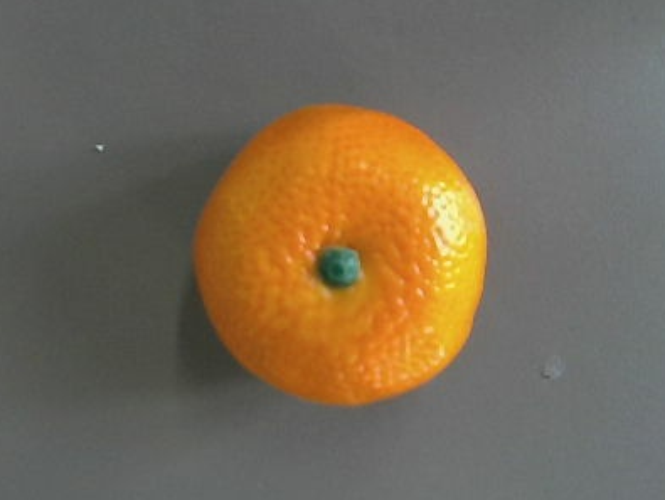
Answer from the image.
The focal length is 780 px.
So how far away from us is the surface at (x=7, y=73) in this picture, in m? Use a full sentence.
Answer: The estimated depth of the surface at (x=7, y=73) from the camera is 0.215 m.
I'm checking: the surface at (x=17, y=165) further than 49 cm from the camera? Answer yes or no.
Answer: no
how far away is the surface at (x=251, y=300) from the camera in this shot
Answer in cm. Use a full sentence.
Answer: The depth of the surface at (x=251, y=300) is 16.8 cm.
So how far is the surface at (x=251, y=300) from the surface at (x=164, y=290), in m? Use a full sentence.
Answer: The actual distance between the surface at (x=251, y=300) and the surface at (x=164, y=290) is close to 0.061 m.
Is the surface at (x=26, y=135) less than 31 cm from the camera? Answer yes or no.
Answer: yes
